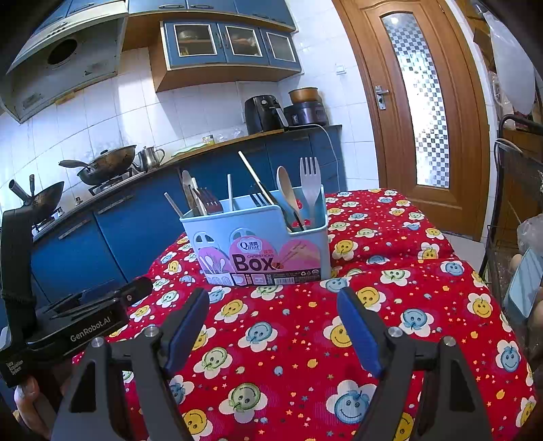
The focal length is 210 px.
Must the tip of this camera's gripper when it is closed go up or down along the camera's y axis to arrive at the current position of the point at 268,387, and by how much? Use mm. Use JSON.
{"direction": "down", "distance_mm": 91}

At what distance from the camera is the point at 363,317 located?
0.268 feet

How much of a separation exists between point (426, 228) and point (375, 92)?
1.308m

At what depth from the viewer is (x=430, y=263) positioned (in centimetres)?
21.4

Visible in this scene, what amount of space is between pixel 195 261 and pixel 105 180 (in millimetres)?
758

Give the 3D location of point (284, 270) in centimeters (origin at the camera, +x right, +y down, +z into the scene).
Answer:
(1.6, 4.4, 25.8)

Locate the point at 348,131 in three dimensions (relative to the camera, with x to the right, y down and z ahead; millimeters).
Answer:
(578, -793, 1362)

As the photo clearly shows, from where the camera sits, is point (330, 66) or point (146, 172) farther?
point (330, 66)

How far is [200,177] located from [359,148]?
3.896ft

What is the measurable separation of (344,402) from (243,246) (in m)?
0.199

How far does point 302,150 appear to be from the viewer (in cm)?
117.8

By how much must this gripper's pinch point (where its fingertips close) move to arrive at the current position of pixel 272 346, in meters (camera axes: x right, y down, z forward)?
(-0.001, 0.070, 0.052)

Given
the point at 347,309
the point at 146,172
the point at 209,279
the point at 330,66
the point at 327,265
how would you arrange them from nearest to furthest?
the point at 347,309 → the point at 327,265 → the point at 209,279 → the point at 146,172 → the point at 330,66

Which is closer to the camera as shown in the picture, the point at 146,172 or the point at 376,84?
the point at 146,172

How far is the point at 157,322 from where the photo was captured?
23.9 centimetres

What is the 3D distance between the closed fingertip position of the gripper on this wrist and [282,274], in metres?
0.133

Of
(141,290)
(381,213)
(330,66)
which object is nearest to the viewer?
(141,290)

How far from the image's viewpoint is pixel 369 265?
0.267 meters

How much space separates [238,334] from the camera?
204mm

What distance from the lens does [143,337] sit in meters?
0.064

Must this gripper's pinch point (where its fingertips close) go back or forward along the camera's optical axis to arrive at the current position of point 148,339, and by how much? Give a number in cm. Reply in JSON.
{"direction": "back", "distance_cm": 6.5}

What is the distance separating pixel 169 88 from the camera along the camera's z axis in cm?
95.8

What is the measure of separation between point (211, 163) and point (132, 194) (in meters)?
0.355

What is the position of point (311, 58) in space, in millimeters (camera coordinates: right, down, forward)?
(310, -1411, 1192)

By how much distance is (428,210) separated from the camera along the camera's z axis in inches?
45.70

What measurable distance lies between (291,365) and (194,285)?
208 mm

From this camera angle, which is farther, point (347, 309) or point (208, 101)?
point (208, 101)
